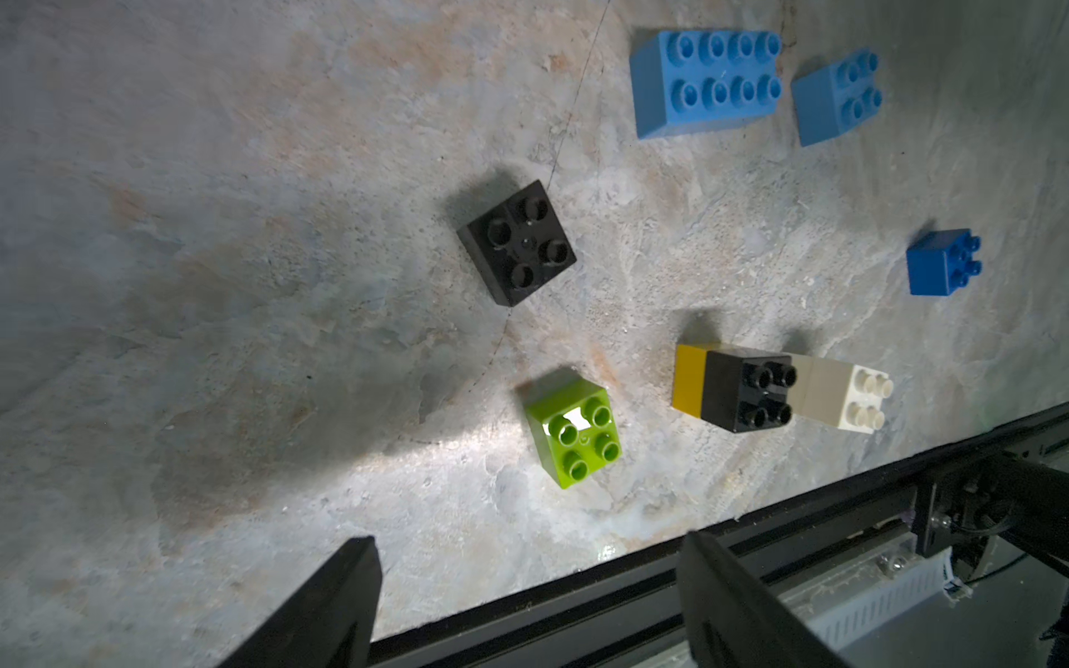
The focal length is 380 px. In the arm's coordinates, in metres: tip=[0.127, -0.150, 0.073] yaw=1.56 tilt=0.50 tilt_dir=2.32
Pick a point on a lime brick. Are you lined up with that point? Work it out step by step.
Lime brick: pixel (569, 418)
Spot straight below the gripper: (469, 446)
Error right in the picture ≈ 0.037 m
Error up in the picture ≈ 0.012 m
Picture right, in the arm's axes = (cos(yaw), sin(yaw)) = (cos(1.56), sin(1.56)) = (0.011, 1.000)
Picture up, in the arm's axes = (-sin(yaw), cos(yaw)) = (-1.000, 0.011)
Move = error right * picture right + error up * picture up = 0.037 * (0.011, 1.000) + 0.012 * (-1.000, 0.011) = (-0.012, 0.037) m
Goal = tip + move = (0.127, -0.150) + (-0.012, 0.037) = (0.115, -0.113) m
Distance to move = sqrt((-0.012)^2 + 0.037^2) = 0.039 m
Lined up (within 0.02 m)? 0.039 >= 0.02, so no
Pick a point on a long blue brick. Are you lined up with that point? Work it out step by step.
Long blue brick: pixel (707, 82)
Spot straight below the gripper: (469, 446)
Error right in the picture ≈ 0.098 m
Error up in the picture ≈ 0.141 m
Picture right, in the arm's axes = (cos(yaw), sin(yaw)) = (cos(1.56), sin(1.56)) = (0.011, 1.000)
Picture up, in the arm's axes = (-sin(yaw), cos(yaw)) = (-1.000, 0.011)
Move = error right * picture right + error up * picture up = 0.098 * (0.011, 1.000) + 0.141 * (-1.000, 0.011) = (-0.140, 0.100) m
Goal = tip + move = (0.127, -0.150) + (-0.140, 0.100) = (-0.013, -0.050) m
Distance to move = sqrt((-0.140)^2 + 0.100^2) = 0.172 m
Lined up (within 0.02 m)? 0.172 >= 0.02, so no
